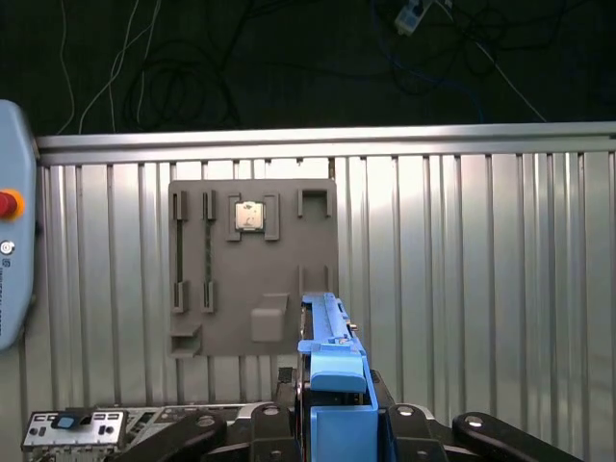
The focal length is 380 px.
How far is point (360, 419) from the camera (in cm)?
11.4
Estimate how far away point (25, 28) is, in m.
1.33
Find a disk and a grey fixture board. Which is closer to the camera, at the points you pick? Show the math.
Disk: pixel (331, 351), depth: about 13.4 cm
Grey fixture board: pixel (252, 274), depth: about 47.0 cm
Depths: 13.4 < 47.0
Answer: disk
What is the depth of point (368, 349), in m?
0.48
